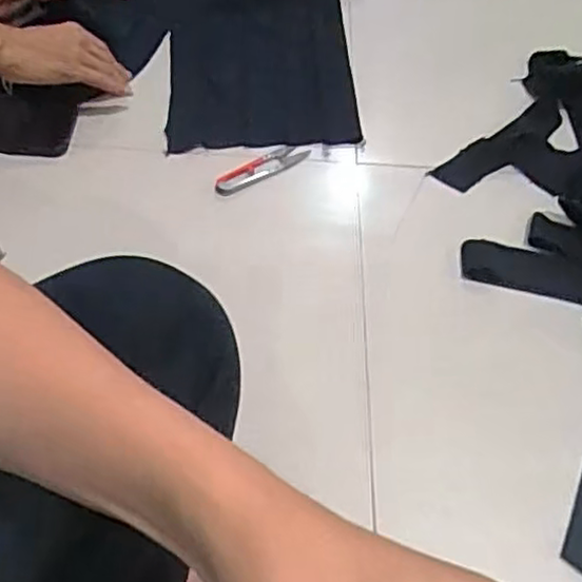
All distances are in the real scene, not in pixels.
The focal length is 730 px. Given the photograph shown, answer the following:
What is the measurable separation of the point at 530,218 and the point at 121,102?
0.475 meters

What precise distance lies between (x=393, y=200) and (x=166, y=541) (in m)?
0.569

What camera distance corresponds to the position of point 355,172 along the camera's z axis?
807 millimetres

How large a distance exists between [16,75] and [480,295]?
1.758 feet

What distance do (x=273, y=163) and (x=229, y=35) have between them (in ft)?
1.024

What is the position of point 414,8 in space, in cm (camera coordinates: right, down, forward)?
(17.9, -41.2, 104.2)

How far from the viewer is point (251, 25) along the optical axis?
3.318 feet

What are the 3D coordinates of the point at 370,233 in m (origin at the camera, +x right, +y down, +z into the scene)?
(0.082, -0.061, 0.757)

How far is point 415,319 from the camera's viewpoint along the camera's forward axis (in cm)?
70.5

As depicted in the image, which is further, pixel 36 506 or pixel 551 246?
pixel 551 246

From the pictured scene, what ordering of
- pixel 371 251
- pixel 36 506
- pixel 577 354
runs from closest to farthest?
pixel 36 506 < pixel 577 354 < pixel 371 251

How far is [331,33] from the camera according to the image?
1047mm

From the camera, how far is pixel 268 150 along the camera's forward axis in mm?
813

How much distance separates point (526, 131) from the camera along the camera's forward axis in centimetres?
86.0

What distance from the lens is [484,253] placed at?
0.752 m

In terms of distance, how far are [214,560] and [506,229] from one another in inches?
23.48

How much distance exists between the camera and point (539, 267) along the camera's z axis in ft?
2.442

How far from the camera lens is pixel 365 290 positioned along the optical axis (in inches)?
28.51

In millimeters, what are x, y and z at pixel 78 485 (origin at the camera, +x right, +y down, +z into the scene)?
(-86, 77, 292)

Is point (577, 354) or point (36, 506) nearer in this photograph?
point (36, 506)

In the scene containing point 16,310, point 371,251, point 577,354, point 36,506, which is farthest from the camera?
point 371,251

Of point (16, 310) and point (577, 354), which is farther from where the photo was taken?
point (577, 354)

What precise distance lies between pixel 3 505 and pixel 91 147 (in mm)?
498
